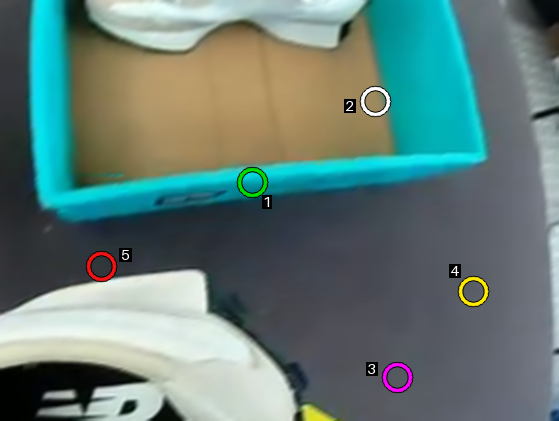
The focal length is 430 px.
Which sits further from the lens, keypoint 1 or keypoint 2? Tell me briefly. I'd go with keypoint 2.
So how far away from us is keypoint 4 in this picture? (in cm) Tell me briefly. Keypoint 4 sits about 52.5 centimeters away.
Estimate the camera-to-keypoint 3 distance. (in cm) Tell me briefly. Maybe 47.3 centimeters.
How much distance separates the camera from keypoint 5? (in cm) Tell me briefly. I'd estimate 37.3 centimeters.
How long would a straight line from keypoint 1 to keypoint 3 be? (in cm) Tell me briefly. 32.5 centimeters or so.
